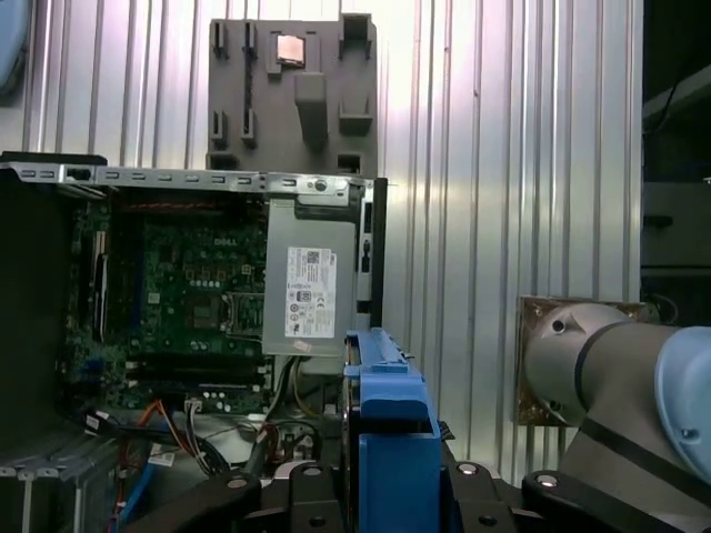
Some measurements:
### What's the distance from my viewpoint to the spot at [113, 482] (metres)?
about 0.442 metres

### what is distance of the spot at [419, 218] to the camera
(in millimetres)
about 550 millimetres

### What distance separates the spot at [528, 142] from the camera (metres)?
about 0.559 metres

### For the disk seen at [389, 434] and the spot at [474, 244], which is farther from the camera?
the spot at [474, 244]

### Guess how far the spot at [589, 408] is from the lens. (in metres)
about 0.438 metres

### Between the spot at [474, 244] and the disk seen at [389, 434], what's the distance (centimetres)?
about 46.4 centimetres

